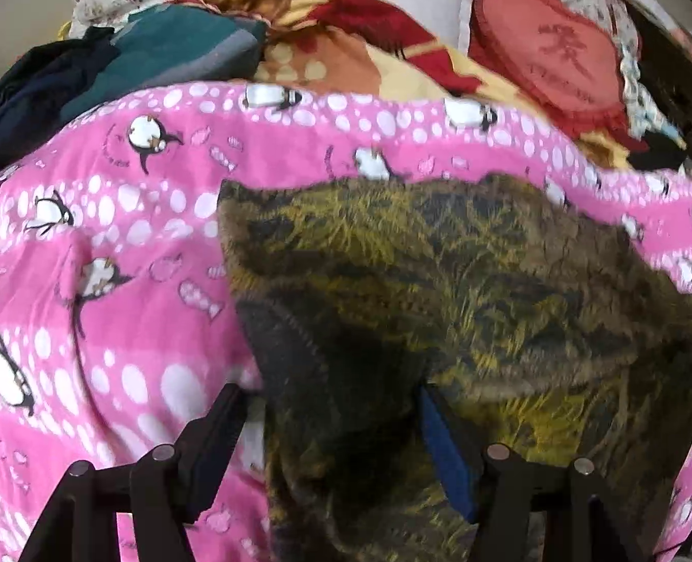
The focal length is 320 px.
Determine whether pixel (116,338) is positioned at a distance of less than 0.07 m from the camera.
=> No.
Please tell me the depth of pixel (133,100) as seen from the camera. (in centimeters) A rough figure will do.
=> Approx. 20 cm.
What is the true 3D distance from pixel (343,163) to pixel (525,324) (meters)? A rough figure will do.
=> Approx. 0.18 m.
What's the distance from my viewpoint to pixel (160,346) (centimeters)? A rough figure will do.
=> Approx. 11 cm.
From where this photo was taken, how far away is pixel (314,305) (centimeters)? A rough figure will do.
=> Approx. 12 cm.
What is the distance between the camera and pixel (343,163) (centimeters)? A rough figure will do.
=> Approx. 24 cm.
